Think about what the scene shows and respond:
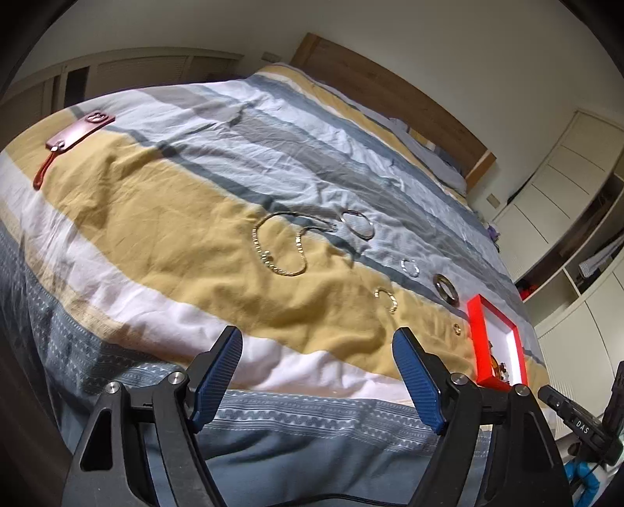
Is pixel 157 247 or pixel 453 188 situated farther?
pixel 453 188

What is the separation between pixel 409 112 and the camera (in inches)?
59.11

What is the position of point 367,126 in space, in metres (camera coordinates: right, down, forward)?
(0.304, -0.842, 1.261)

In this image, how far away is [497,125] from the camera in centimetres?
137.5

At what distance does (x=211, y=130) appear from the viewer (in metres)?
0.38

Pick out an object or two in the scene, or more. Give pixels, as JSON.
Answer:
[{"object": "gold chain", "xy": [273, 254]}, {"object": "strap", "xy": [78, 133]}]

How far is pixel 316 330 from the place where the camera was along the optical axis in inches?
9.72

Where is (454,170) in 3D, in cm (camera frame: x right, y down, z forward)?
(105.1, -73.4, 153.0)

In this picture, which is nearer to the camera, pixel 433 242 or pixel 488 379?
pixel 488 379

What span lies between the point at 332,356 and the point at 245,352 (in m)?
0.09

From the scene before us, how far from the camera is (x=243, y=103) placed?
0.58 meters

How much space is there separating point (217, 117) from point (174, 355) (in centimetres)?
51.4

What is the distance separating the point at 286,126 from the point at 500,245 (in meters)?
2.14

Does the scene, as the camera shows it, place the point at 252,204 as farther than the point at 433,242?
No

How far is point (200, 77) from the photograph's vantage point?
1.18 m

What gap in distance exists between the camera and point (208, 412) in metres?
0.06

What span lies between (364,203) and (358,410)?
1.382 feet

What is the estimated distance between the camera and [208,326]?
18.9 centimetres
